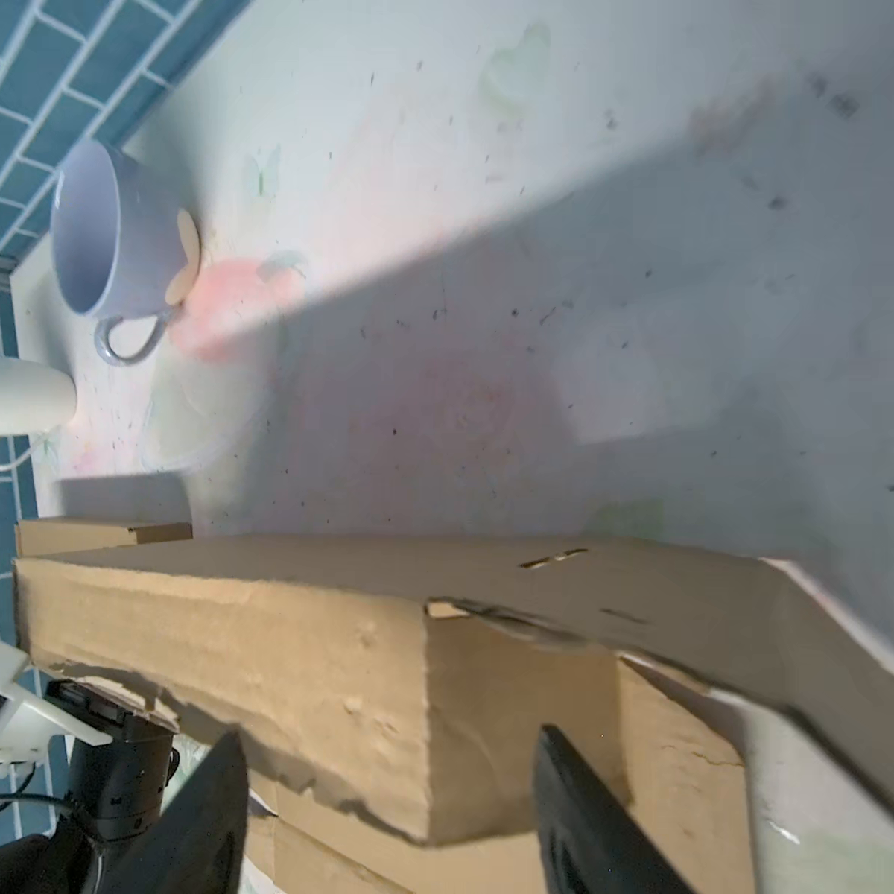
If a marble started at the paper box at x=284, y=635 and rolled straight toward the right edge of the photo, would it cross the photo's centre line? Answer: Yes
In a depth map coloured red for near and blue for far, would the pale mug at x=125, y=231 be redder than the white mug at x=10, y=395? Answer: Yes
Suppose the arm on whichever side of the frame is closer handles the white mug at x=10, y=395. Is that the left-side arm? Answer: Yes
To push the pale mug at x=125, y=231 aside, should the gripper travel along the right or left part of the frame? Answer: Left
